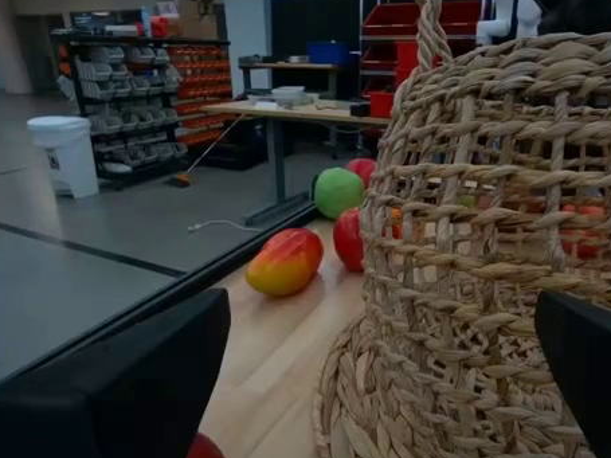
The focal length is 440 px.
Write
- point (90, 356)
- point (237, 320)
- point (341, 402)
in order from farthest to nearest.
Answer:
point (237, 320), point (341, 402), point (90, 356)

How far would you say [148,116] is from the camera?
3665 millimetres

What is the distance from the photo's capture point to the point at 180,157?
392.3 cm

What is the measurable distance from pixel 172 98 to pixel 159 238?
5.384 feet

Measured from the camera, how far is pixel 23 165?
3876mm

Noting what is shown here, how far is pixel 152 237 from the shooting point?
8.732ft

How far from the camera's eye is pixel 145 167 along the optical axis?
3.667 metres

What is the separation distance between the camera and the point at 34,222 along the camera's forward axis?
2873 mm

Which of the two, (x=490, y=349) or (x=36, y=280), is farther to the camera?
(x=36, y=280)

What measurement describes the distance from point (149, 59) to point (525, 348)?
396.6 cm

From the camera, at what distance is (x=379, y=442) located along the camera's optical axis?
0.838 feet

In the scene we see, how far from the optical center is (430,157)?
0.179 meters

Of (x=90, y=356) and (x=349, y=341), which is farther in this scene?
(x=349, y=341)

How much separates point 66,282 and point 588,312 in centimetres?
243.6

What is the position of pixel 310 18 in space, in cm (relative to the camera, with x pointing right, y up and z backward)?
(5.9, 196.4, -408.9)

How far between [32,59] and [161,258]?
454.2 cm

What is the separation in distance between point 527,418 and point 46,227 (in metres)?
3.122

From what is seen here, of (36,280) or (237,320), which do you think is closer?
(237,320)

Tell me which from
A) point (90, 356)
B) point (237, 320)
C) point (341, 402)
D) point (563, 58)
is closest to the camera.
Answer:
point (90, 356)

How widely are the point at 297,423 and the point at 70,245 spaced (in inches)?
103.68

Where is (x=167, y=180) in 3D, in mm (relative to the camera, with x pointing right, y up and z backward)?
(-1134, 399, -3753)

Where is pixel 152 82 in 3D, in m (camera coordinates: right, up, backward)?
(-1.215, 1.173, -3.646)

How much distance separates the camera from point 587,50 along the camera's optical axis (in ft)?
0.471
